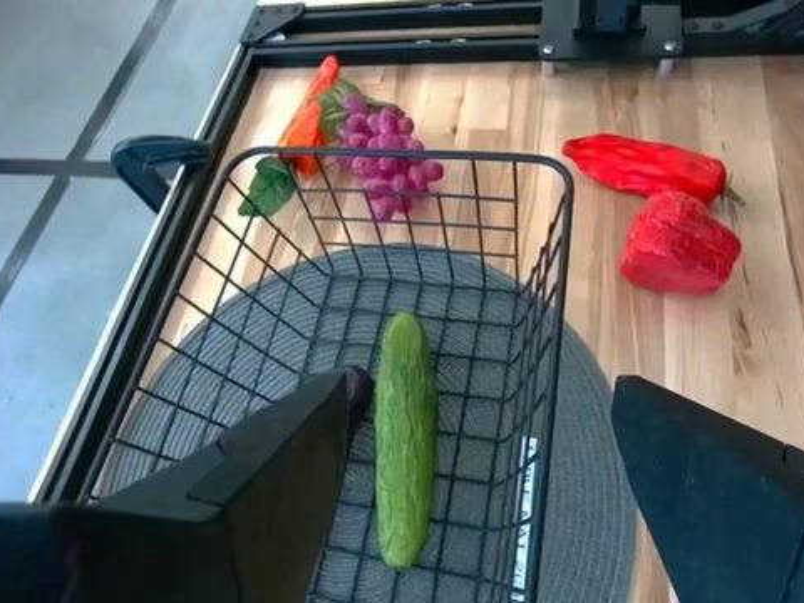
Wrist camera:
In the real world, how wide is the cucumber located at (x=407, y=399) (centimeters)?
About 3.6 cm

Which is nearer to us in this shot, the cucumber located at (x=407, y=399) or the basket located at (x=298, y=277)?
The cucumber

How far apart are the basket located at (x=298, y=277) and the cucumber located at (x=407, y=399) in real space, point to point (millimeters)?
About 164 mm

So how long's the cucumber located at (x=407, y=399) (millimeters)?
About 160 mm

